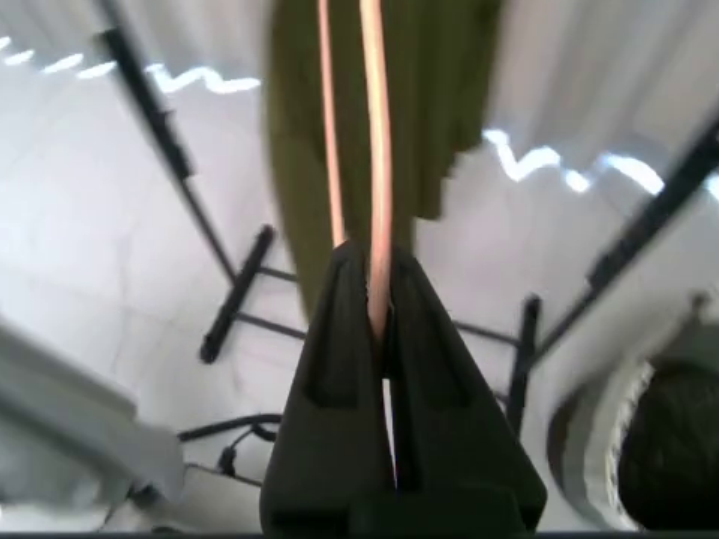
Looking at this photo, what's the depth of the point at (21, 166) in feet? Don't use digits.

five feet

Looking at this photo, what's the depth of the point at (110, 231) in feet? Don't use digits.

five feet

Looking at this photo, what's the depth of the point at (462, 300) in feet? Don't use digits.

four feet

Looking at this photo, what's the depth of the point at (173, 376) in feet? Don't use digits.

four feet

